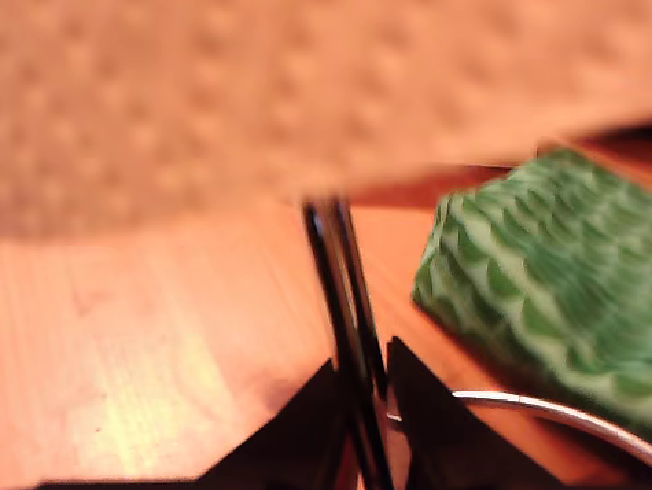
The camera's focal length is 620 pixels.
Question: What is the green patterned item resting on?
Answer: The wooden surface

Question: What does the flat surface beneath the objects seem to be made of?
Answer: It seems to be made of wood.

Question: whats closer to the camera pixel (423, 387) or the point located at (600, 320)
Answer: pixel (423, 387)

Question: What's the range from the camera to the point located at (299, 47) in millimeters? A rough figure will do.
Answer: 57 millimetres

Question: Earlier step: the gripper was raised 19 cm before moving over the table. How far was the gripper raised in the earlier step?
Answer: 19 cm

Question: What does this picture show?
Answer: A dark gripper points over a wooden surface, with a blurry, dimpled orange-tan object across the top and a green patterned item on the right.

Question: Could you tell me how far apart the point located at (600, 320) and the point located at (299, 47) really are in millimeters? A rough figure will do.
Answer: 227 millimetres

